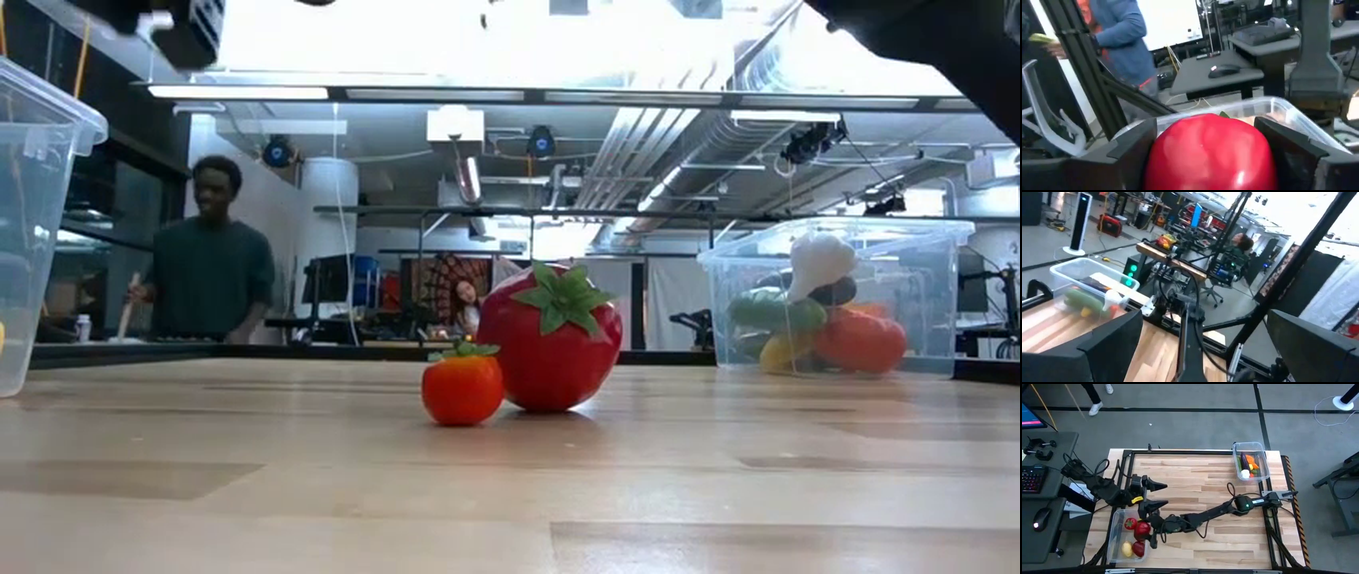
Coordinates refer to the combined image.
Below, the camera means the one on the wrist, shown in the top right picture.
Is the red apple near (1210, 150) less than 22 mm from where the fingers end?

No.

